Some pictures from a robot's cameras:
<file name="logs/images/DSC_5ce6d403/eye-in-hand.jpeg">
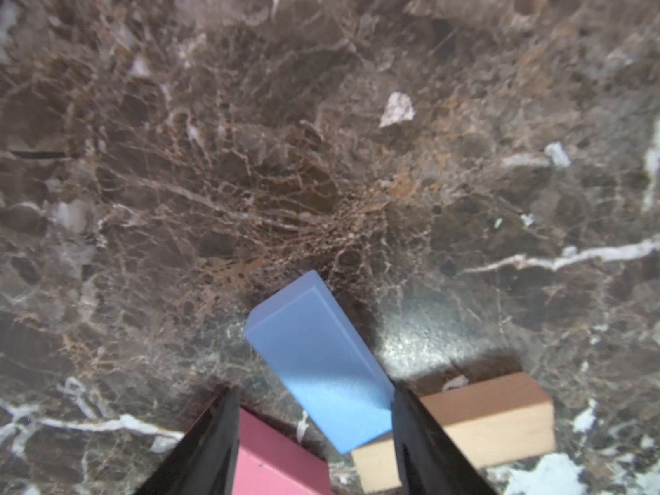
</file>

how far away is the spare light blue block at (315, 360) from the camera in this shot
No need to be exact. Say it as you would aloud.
Four inches.
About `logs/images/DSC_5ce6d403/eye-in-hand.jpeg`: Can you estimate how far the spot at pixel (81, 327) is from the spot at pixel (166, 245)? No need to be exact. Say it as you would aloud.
Two inches.
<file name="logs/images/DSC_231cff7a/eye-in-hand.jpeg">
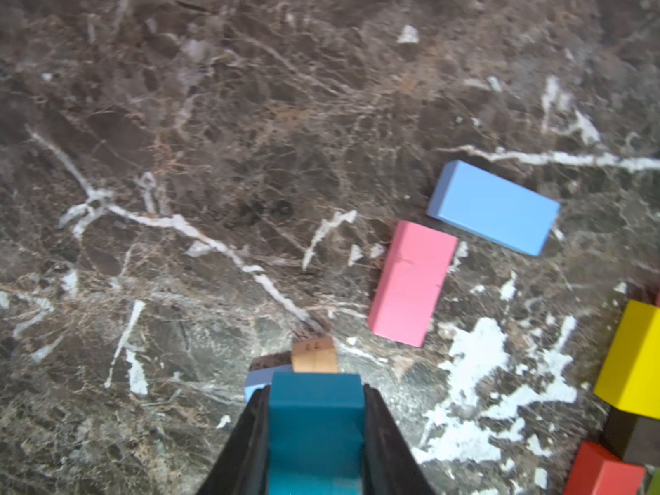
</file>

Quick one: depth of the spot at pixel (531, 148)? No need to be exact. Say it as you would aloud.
Six inches.
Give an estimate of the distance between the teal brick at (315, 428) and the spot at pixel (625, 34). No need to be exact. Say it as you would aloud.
Nine inches.
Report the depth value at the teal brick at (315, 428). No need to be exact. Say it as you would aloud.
Three inches.
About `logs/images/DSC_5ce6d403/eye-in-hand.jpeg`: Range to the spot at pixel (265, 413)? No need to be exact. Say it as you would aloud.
Five inches.
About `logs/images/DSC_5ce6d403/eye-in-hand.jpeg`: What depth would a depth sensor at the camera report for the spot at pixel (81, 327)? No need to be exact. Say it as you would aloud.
Four inches.
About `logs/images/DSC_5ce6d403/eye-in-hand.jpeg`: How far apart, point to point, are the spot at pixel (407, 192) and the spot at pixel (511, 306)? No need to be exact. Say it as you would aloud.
Two inches.
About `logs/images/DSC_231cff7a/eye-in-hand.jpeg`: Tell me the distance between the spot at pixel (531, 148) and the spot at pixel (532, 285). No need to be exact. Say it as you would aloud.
Three inches.
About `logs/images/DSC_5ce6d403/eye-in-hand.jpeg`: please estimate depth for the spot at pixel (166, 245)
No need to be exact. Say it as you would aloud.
Four inches.
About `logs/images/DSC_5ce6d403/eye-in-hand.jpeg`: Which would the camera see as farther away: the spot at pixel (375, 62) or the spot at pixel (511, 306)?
The spot at pixel (511, 306).
